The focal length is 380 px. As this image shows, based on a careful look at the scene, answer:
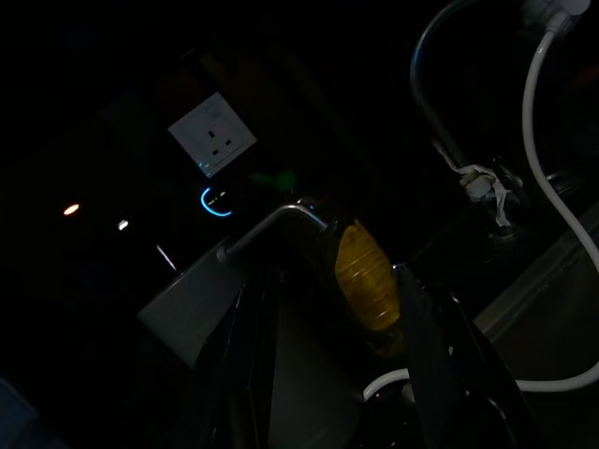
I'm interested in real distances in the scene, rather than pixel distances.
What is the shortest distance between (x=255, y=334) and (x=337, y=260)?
387 millimetres

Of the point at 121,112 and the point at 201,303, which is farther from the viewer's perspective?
the point at 121,112

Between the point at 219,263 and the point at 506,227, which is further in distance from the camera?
the point at 506,227

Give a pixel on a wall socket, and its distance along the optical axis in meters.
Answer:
(211, 133), 0.495 meters

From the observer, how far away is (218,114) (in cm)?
49.7

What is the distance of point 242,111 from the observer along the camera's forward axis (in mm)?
509

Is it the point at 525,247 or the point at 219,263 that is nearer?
the point at 219,263

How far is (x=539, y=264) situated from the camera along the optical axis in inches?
18.38

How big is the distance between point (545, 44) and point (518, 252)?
0.242 m

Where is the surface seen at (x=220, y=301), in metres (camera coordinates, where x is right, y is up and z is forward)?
(-0.079, -0.075, 0.360)

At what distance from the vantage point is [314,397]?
381 mm

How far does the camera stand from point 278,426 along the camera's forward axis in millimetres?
376

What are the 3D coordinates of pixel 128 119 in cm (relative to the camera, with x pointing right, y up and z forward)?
(-22.3, 13.1, 48.3)

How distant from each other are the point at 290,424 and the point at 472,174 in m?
0.370

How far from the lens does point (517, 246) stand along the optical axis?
495 millimetres

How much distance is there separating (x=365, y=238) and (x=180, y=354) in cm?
24.3

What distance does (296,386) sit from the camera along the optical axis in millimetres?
375

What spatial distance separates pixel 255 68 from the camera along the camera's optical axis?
0.513m
